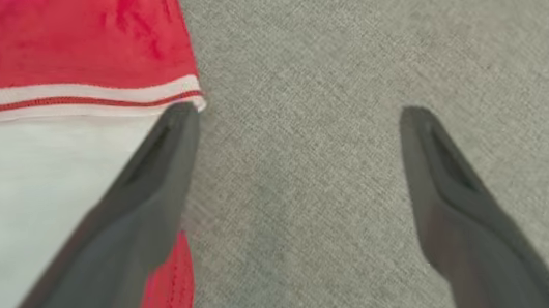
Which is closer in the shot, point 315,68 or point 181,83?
point 181,83

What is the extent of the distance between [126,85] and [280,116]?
6.1cm

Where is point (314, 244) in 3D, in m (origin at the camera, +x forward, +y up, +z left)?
(0.205, -0.034, -0.016)

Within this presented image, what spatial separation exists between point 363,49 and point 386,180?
58mm

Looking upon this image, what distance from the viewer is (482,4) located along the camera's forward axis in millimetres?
244

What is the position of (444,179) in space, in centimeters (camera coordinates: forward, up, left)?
(8.6, -0.4, -2.8)

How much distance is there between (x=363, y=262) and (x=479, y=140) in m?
0.077

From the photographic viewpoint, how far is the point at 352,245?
0.209 m

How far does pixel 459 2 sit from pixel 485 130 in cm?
6.4

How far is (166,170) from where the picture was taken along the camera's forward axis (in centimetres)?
9.1

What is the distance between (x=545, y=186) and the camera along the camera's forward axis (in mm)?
234

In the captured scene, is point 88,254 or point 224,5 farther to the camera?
point 224,5

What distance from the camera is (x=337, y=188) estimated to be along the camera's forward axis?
8.25 inches

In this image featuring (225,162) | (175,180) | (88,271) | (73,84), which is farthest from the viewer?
(225,162)

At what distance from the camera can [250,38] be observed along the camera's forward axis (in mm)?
209

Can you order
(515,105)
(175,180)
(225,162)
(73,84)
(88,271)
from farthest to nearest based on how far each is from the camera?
(515,105)
(225,162)
(73,84)
(175,180)
(88,271)

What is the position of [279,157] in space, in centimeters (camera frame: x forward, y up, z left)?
(20.6, -0.1, -0.2)

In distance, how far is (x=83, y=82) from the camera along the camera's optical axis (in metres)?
0.180

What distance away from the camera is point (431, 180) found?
87 mm

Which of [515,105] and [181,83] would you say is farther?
[515,105]

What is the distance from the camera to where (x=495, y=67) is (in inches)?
9.40

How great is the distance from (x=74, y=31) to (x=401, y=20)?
142 mm

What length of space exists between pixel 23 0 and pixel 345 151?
0.138 meters
